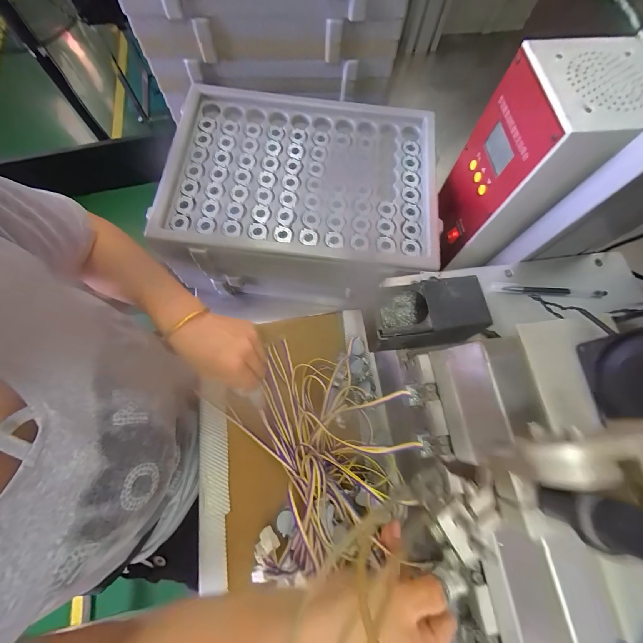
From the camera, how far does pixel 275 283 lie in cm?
46.6

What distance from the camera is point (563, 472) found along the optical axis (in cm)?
10.3

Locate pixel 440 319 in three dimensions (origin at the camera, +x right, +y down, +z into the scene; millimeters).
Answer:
(114, -2, 271)

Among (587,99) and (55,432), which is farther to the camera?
(587,99)

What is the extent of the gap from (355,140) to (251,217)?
223mm

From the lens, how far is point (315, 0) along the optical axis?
0.39 metres

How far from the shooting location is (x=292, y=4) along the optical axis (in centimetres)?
39.0

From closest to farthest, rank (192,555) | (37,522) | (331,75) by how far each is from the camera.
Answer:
(37,522) → (192,555) → (331,75)

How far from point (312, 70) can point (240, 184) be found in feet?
0.81

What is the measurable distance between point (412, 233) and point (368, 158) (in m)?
0.15

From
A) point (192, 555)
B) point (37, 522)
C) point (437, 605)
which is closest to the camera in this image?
point (37, 522)

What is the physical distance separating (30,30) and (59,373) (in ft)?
4.26

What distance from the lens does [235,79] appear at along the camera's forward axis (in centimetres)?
47.3

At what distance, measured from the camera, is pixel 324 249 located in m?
0.38

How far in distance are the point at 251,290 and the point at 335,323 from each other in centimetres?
16.9

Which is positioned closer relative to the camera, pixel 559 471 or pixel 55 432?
pixel 559 471

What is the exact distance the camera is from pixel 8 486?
0.16 m

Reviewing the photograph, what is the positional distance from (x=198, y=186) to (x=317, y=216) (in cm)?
18.0

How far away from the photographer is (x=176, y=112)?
51.3 centimetres

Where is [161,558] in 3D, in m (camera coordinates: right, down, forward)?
(-0.223, 0.329, 0.394)

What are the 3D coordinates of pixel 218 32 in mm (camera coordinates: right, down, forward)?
(-152, -428, 420)

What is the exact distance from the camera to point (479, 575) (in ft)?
0.71

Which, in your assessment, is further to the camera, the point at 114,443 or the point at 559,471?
the point at 114,443
